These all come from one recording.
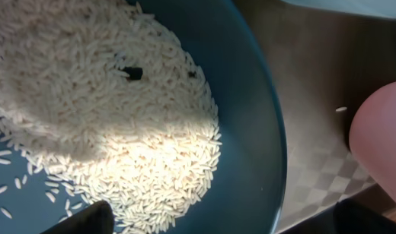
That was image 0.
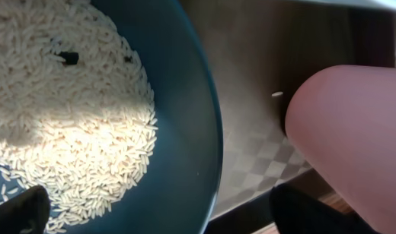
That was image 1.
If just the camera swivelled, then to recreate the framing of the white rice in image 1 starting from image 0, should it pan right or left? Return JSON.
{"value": "right"}

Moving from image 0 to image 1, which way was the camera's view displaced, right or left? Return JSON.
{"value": "right"}

